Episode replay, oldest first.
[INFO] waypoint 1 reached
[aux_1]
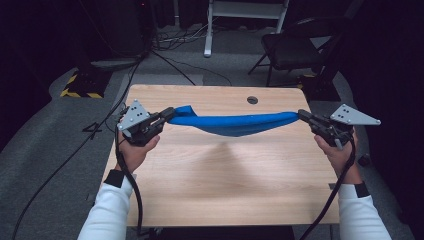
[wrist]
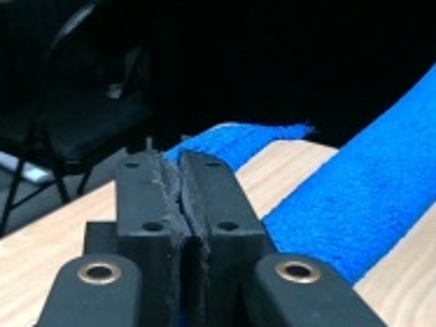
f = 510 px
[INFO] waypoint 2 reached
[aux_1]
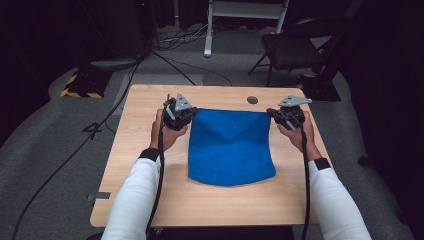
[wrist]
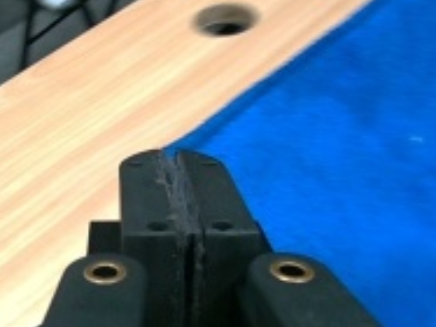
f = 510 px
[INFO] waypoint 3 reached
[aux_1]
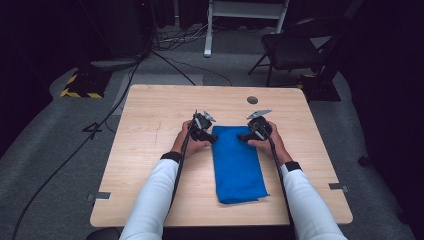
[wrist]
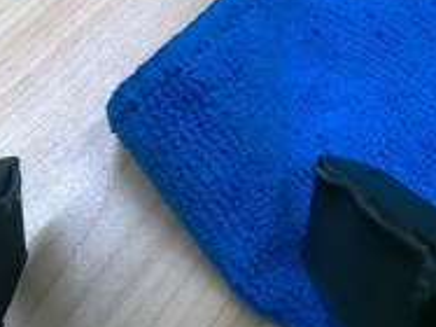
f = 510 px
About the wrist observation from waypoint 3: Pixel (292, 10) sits 0.123 m from the camera.
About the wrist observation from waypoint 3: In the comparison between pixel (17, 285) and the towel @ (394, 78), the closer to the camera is pixel (17, 285).
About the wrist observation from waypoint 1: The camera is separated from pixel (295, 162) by 0.684 m.
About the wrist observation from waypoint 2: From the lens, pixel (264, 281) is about 0.076 m away.
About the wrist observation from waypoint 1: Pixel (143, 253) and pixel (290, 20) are 1.177 m apart.
